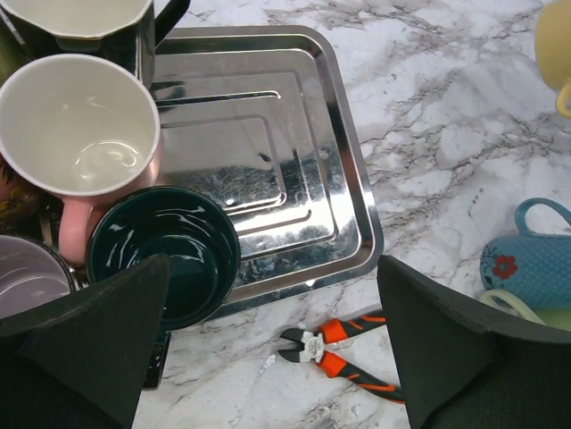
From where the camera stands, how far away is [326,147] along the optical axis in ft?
1.159

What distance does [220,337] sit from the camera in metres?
0.296

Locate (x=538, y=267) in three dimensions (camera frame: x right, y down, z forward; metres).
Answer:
(0.241, 0.047, 0.334)

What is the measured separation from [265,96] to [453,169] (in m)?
0.229

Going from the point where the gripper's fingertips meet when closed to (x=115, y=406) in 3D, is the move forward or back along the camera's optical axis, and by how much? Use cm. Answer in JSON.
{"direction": "back", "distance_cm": 4.6}

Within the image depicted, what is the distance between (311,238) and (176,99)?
0.583ft

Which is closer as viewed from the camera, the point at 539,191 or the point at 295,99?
the point at 295,99

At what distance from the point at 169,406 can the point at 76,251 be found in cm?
15.6

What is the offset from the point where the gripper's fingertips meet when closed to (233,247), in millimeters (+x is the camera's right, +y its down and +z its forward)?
(-28, -1, 73)

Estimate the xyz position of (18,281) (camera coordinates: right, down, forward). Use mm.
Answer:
(-194, 45, 248)

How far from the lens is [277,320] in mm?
312

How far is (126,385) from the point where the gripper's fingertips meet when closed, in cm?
6.9

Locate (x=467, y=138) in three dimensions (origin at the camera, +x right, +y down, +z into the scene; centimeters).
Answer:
(21.4, -9.5, 41.4)

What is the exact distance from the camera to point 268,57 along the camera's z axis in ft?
1.148

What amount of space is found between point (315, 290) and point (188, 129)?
0.187 meters

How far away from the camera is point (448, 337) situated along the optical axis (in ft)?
0.277

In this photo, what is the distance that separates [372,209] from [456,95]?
197mm

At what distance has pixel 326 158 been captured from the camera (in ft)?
1.153

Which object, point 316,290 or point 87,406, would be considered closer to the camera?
point 87,406

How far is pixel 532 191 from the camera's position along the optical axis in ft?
1.421

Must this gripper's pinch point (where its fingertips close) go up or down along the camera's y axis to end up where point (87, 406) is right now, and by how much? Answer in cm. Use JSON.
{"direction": "down", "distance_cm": 2.9}

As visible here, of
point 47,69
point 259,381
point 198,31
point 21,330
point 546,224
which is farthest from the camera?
point 546,224

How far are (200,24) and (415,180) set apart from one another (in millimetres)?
270

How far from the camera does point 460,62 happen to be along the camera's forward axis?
1.412 feet

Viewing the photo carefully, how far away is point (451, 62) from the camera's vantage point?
0.425 metres

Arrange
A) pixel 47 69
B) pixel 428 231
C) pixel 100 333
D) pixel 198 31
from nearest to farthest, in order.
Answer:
1. pixel 100 333
2. pixel 47 69
3. pixel 198 31
4. pixel 428 231

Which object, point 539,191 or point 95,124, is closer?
point 95,124
